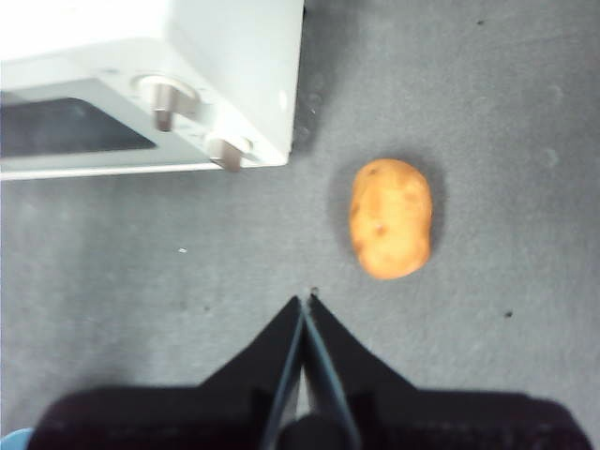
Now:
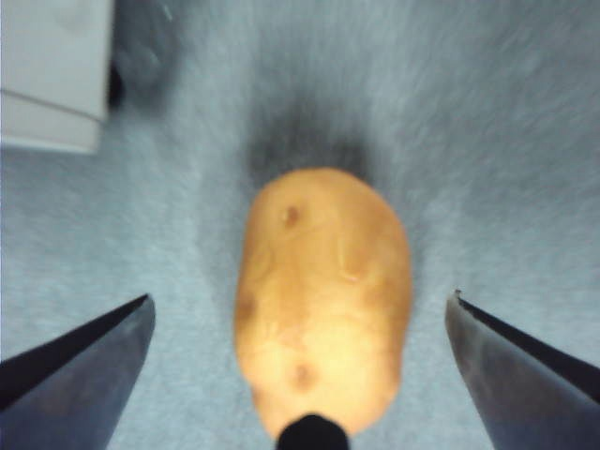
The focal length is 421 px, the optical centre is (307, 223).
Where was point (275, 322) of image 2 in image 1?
[367, 209]
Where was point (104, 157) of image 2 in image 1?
[282, 176]
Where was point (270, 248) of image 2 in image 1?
[363, 185]
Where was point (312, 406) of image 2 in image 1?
[385, 242]
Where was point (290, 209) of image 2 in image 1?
[371, 170]
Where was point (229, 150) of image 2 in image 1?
[342, 166]
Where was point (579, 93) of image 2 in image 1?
[515, 119]
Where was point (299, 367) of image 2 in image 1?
[378, 227]
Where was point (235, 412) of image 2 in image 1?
[348, 297]
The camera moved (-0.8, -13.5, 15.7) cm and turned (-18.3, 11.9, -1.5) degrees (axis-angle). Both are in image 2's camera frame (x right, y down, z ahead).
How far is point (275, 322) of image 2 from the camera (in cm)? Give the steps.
Same point in image 1: (367, 209)
Lens distortion: small
Without the rotation = (367, 209) rotated by (18.3, -11.9, 1.5) degrees = (282, 69)
Disparity in y = 69 − 322 = -253 px
Pixels from centre = 69 − 223 = -154 px
Depth = (focal length × move down − pixels from centre × move ahead) / disparity = (421 × (-13.5) − (-154) × 15.7) / (-253) = (-5683.5 − (-2417.8)) / (-253) = -3265.7 / (-253) = 12.9 cm
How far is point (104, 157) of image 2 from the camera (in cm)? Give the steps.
Same point in image 1: (282, 176)
Lens distortion: small
Without the rotation = (282, 176) rotated by (18.3, -11.9, 1.5) degrees = (188, 22)
Disparity in y = 22 − 157 = -135 px
Pixels from centre = 22 − 223 = -201 px
Depth = (focal length × move down − pixels from centre × move ahead) / disparity = (421 × (-13.5) − (-201) × 15.7) / (-135) = (-5683.5 − (-3155.7)) / (-135) = -2527.8 / (-135) = 18.7 cm
